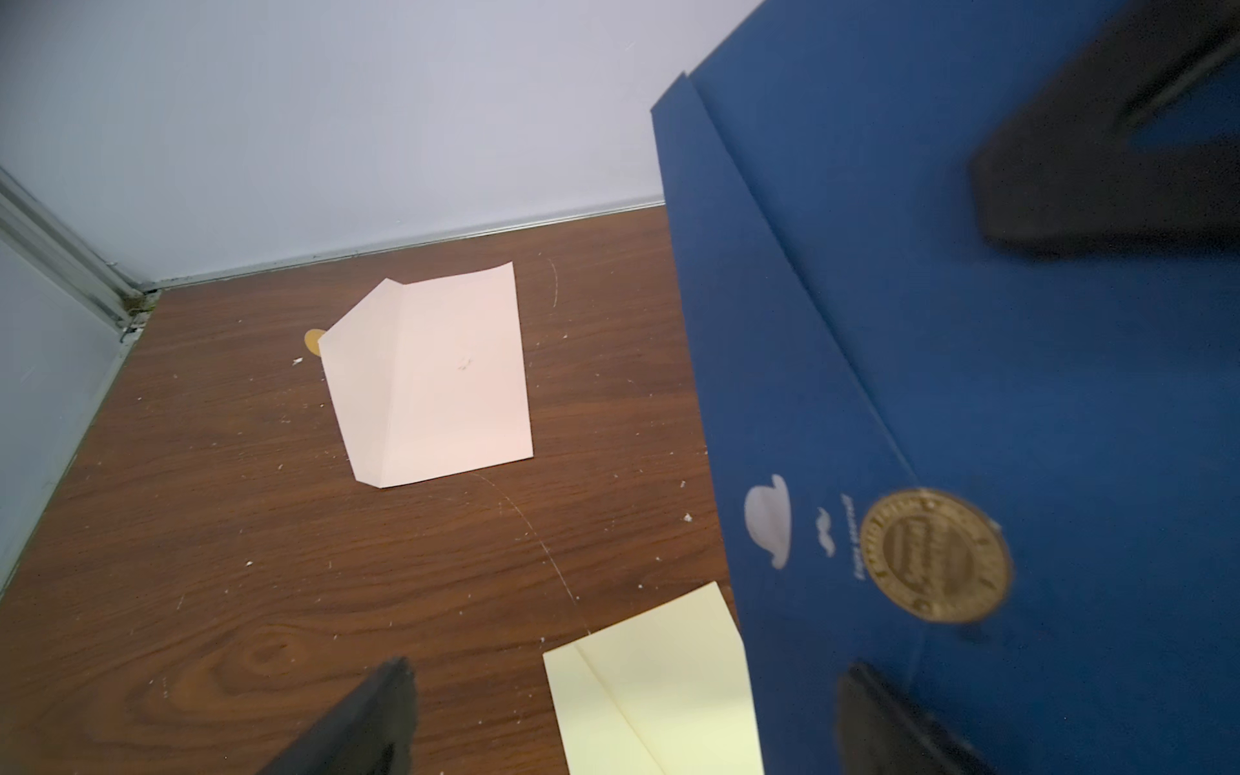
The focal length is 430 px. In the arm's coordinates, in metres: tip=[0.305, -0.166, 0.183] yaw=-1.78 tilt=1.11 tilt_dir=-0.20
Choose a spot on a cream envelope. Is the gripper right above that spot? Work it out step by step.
Cream envelope: at (651, 698)
Going straight down, the gripper lands at: (623, 727)
Error right in the picture ≈ 0.015 m
Error up in the picture ≈ 0.012 m
Picture right, in the arm's axes = (cos(yaw), sin(yaw)) = (cos(-1.78), sin(-1.78)) = (-0.208, -0.978)
Picture up, in the arm's axes = (-sin(yaw), cos(yaw)) = (0.978, -0.208)
Move = error right * picture right + error up * picture up = 0.015 * (-0.208, -0.978) + 0.012 * (0.978, -0.208) = (0.009, -0.017) m
Goal = tip + move = (0.305, -0.166) + (0.009, -0.017) = (0.314, -0.183) m
Length of the move = sqrt(0.009^2 + (-0.017)^2) = 0.019 m
Lined up (within 0.02 m)? 0.019 < 0.02, so yes
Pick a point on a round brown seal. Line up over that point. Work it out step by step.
Round brown seal: at (932, 526)
Going straight down, the gripper lands at: (623, 727)
Error right in the picture ≈ 0.054 m
Error up in the picture ≈ 0.015 m
Picture right, in the arm's axes = (cos(yaw), sin(yaw)) = (cos(-1.78), sin(-1.78)) = (-0.208, -0.978)
Picture up, in the arm's axes = (-sin(yaw), cos(yaw)) = (0.978, -0.208)
Move = error right * picture right + error up * picture up = 0.054 * (-0.208, -0.978) + 0.015 * (0.978, -0.208) = (0.003, -0.056) m
Goal = tip + move = (0.305, -0.166) + (0.003, -0.056) = (0.308, -0.222) m
Length of the move = sqrt(0.003^2 + (-0.056)^2) = 0.056 m
Lined up before moving (within 0.02 m)? 0.056 >= 0.02, so no
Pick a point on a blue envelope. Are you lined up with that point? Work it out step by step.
Blue envelope: at (906, 359)
Going straight down, the gripper lands at: (623, 727)
Error right in the picture ≈ 0.050 m
Error up in the picture ≈ 0.036 m
Picture right, in the arm's axes = (cos(yaw), sin(yaw)) = (cos(-1.78), sin(-1.78)) = (-0.208, -0.978)
Picture up, in the arm's axes = (-sin(yaw), cos(yaw)) = (0.978, -0.208)
Move = error right * picture right + error up * picture up = 0.050 * (-0.208, -0.978) + 0.036 * (0.978, -0.208) = (0.025, -0.056) m
Goal = tip + move = (0.305, -0.166) + (0.025, -0.056) = (0.330, -0.222) m
Length of the move = sqrt(0.025^2 + (-0.056)^2) = 0.061 m
Lined up (within 0.02 m)? 0.061 >= 0.02, so no
